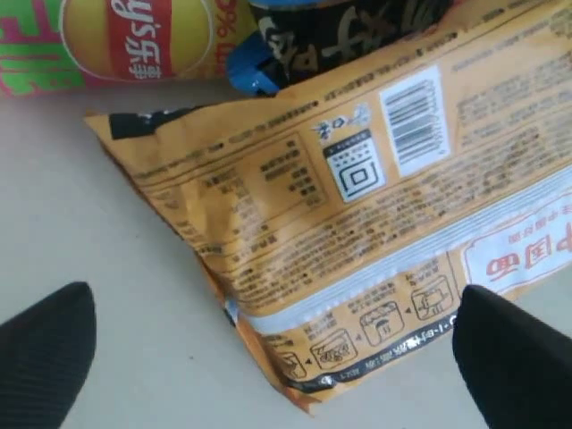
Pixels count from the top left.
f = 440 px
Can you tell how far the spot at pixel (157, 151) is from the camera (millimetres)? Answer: 118 mm
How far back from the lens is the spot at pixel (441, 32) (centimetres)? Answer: 12.1 cm
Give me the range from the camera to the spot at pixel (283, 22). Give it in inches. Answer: 5.3 in
